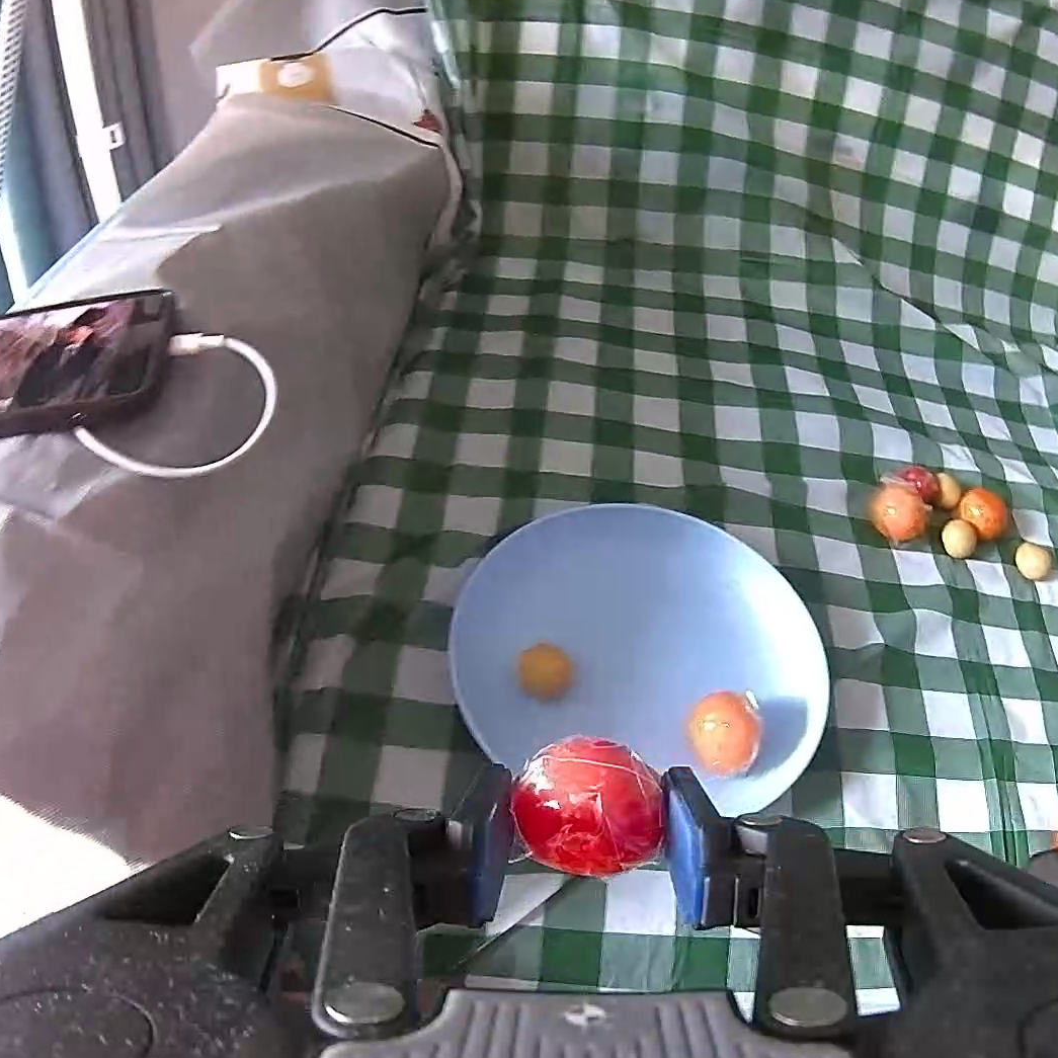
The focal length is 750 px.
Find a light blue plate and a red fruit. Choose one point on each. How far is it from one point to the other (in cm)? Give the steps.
Light blue plate: at (665, 614), depth ≈ 41.6 cm
Red fruit: at (587, 805), depth ≈ 12.8 cm
Difference in the image plane ≈ 5.0 cm
Depth difference = 41.6 - 12.8 = 28.8 cm
Distance = sqrt(difference in the image plane^2 + depth difference^2) = sqrt(5.0^2 + 28.8^2) = 29.2 cm
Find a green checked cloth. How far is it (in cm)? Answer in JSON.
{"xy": [823, 212], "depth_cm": 59.3}
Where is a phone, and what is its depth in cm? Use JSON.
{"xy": [75, 362], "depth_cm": 24.7}
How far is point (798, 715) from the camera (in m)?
0.378
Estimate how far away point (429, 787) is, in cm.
34.2
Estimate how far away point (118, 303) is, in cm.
26.8
